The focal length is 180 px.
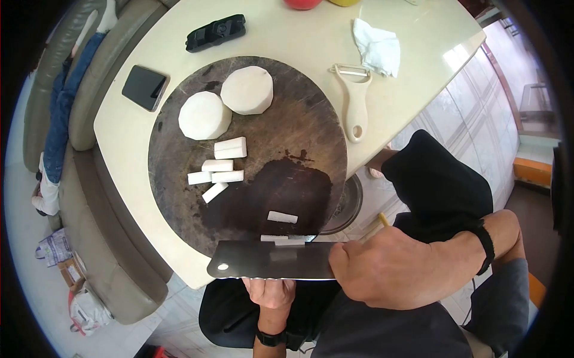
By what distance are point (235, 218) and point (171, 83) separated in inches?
11.21

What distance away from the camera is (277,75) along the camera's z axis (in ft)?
0.672

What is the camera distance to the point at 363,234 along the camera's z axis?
76.4 centimetres

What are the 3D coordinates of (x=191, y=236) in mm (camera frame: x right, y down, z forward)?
(-152, 78, 262)

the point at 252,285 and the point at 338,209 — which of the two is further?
the point at 338,209

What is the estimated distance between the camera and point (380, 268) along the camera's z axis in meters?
0.124

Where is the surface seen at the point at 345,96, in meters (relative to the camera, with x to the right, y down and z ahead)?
(0.089, -0.137, 0.237)

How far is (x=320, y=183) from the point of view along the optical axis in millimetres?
227

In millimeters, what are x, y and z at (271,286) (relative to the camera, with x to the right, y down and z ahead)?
(-18, 122, 205)

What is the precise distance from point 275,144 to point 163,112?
196mm

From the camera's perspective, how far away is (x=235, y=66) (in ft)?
0.680

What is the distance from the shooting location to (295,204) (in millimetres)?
236

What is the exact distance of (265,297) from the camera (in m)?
0.204

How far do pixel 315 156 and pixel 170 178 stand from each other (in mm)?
220

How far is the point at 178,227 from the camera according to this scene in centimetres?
26.2

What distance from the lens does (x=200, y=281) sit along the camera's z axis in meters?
0.330

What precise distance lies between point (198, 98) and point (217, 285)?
1.296ft

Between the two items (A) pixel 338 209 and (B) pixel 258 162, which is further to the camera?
(A) pixel 338 209

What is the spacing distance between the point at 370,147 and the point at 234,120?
0.198 meters

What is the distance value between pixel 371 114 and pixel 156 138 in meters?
0.340
